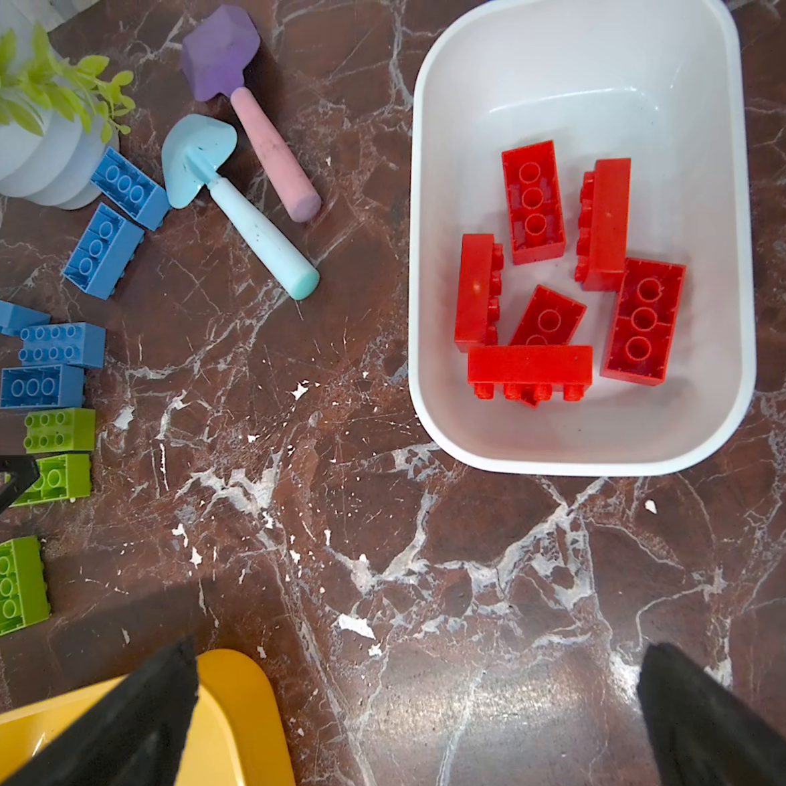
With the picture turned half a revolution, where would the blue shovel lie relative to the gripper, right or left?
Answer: Right.
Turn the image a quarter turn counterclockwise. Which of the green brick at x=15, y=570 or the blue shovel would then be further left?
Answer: The blue shovel.
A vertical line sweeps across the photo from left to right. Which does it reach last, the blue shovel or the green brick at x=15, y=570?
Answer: The blue shovel.
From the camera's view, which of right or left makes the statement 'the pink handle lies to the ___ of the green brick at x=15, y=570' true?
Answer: Right.
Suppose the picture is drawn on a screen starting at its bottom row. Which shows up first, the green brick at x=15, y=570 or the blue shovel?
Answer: The green brick.
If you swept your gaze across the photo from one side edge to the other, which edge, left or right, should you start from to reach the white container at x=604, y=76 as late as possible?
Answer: Left.
